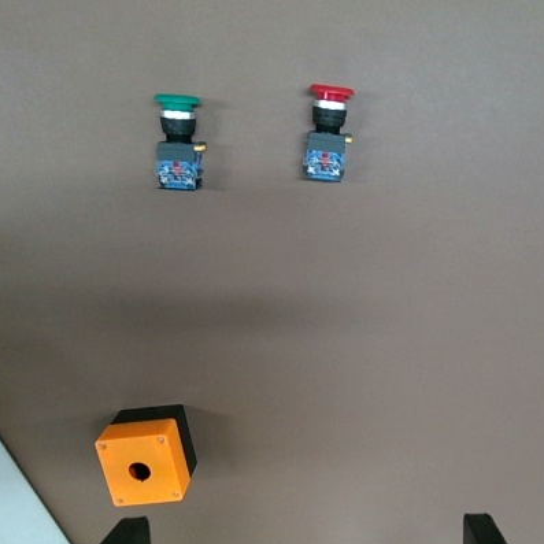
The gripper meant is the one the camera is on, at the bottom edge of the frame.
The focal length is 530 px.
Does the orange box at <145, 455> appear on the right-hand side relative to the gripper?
no
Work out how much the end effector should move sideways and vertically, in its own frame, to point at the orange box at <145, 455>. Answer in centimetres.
18.0 cm left, 10.4 cm down
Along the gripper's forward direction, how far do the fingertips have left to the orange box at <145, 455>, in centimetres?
about 34.9 cm
